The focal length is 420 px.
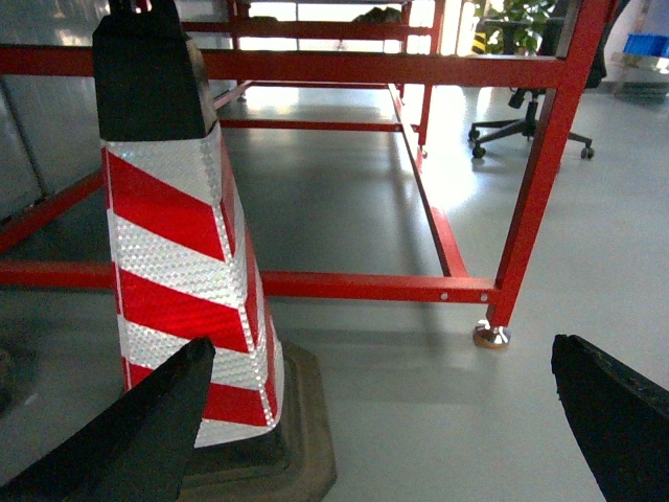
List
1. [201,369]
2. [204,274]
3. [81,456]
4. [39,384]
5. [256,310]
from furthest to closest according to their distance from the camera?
[39,384]
[256,310]
[204,274]
[201,369]
[81,456]

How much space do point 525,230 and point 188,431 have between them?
79.3cm

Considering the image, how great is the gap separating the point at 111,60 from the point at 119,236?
178 mm

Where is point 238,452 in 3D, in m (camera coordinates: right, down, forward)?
(-0.146, 0.277, 0.602)

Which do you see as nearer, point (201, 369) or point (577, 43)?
point (201, 369)

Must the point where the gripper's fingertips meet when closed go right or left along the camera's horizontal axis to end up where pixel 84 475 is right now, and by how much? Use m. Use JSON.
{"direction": "left", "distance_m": 0.045}

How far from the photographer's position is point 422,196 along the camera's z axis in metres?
1.321

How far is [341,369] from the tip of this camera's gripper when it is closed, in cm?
78.4

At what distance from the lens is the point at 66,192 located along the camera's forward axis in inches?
49.88

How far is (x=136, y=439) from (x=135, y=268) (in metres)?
0.450

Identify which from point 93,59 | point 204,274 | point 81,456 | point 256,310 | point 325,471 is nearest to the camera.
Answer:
point 81,456

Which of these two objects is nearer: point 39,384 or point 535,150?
point 535,150

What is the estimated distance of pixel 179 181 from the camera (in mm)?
436

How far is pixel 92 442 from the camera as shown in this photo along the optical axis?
0.065m

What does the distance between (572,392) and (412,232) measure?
131.9cm

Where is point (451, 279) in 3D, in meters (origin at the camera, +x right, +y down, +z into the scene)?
(0.231, 0.042, 0.878)

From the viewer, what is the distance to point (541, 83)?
59.3cm

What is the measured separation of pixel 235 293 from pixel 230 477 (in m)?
0.304

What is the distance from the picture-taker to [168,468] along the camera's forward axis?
7.9cm

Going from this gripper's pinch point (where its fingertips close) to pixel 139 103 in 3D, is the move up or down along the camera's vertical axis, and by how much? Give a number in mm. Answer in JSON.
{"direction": "up", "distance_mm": 171}

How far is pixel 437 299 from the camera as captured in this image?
2.826 feet

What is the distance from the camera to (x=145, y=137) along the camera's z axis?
0.411 m

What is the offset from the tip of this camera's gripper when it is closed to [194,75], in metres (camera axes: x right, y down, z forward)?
(-0.141, -0.190, 0.277)

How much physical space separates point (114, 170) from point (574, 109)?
0.630m

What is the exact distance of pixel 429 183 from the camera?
1.369m

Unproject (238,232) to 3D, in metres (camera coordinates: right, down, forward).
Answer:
(-0.125, -0.033, 0.513)

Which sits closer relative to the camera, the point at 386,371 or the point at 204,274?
the point at 204,274
